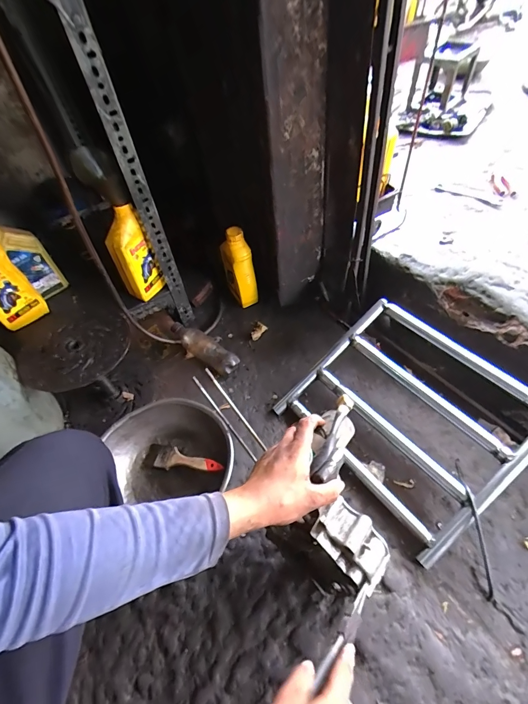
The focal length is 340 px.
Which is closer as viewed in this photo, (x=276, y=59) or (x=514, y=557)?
(x=276, y=59)

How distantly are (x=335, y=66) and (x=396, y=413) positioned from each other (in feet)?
2.198

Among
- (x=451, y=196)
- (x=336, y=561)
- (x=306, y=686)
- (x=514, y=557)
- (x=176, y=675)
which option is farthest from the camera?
(x=451, y=196)

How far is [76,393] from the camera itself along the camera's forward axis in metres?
0.819

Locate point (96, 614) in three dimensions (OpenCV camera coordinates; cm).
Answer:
(-14.4, 22.5, 29.3)

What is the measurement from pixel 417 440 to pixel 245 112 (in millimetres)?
890

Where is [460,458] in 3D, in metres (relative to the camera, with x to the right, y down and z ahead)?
(0.400, 0.218, 0.699)

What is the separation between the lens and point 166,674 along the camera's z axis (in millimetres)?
534

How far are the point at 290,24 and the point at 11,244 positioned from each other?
702 millimetres

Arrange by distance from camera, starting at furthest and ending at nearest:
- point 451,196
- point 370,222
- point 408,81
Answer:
point 408,81 → point 451,196 → point 370,222

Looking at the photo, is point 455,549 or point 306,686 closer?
point 306,686

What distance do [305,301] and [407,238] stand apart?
31.0cm

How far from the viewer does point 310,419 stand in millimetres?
437

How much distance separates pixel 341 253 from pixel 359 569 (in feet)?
2.132

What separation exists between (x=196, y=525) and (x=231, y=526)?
0.124 ft

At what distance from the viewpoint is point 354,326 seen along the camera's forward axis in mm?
798

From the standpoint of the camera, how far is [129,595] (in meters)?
0.305

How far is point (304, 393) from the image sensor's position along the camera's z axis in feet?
2.626

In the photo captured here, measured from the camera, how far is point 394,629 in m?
0.544

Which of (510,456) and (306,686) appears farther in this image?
(510,456)

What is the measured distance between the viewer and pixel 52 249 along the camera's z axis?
0.988 metres

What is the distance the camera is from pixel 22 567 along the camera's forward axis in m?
0.263

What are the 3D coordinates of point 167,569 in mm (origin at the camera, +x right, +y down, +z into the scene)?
(-91, 205, 322)
